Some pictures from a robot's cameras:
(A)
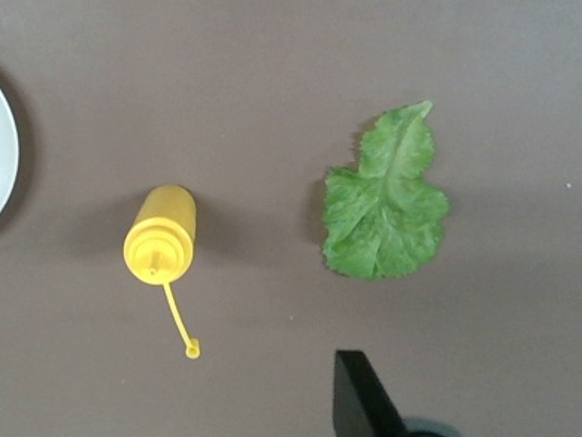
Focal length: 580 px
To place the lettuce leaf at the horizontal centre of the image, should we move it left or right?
Left

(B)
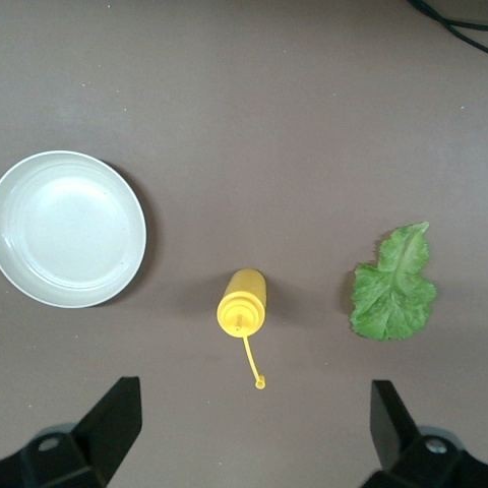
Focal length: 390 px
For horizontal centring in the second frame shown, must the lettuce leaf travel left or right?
Left

